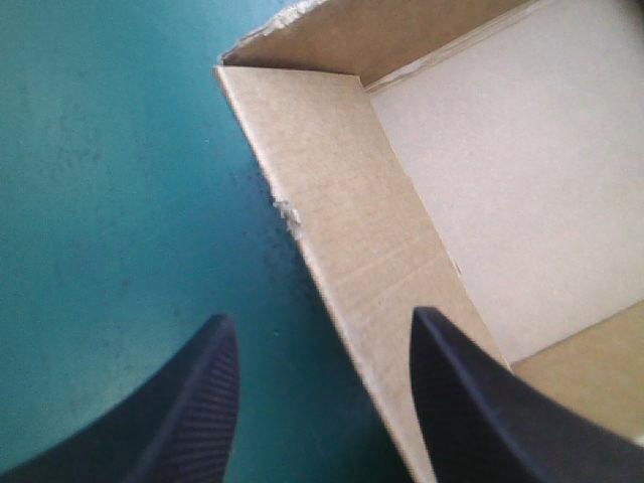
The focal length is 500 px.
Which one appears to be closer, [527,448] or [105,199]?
[527,448]

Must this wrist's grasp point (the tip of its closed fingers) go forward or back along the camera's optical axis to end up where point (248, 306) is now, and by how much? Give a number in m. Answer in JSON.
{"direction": "forward", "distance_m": 0.172}

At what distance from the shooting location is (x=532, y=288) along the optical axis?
0.28 meters

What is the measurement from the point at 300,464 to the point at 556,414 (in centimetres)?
23.9

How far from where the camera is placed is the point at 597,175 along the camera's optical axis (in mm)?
288

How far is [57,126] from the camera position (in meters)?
0.31

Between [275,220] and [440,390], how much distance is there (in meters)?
0.21

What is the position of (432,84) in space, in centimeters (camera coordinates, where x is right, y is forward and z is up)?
(6.8, 29.8, 8.0)

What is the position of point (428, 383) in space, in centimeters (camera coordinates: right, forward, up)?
(2.3, 10.3, -3.4)

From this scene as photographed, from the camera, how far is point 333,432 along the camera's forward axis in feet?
0.92

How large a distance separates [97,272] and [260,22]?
0.595ft

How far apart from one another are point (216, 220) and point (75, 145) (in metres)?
0.10

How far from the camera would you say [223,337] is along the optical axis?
0.340ft

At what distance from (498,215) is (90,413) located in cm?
26.3

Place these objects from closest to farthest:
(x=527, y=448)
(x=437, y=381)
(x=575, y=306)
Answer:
(x=527, y=448) < (x=437, y=381) < (x=575, y=306)

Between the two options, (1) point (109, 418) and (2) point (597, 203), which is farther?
(2) point (597, 203)

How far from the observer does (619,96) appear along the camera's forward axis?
29.1 cm

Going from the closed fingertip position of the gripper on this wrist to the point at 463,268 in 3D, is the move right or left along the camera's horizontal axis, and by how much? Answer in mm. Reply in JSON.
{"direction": "right", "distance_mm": 82}

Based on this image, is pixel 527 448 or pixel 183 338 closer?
pixel 527 448

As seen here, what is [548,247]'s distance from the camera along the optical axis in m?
0.28

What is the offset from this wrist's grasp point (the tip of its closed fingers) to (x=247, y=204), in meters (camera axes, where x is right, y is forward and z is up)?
(-0.044, 0.178, 0.039)

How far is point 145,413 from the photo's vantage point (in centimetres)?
7.7

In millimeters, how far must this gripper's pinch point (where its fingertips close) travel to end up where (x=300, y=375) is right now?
177

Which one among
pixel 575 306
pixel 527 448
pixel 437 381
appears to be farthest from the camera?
pixel 575 306

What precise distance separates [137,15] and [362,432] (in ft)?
0.94

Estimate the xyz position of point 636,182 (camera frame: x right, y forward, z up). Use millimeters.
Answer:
(181, 286, 19)

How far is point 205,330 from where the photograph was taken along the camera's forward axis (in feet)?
0.35
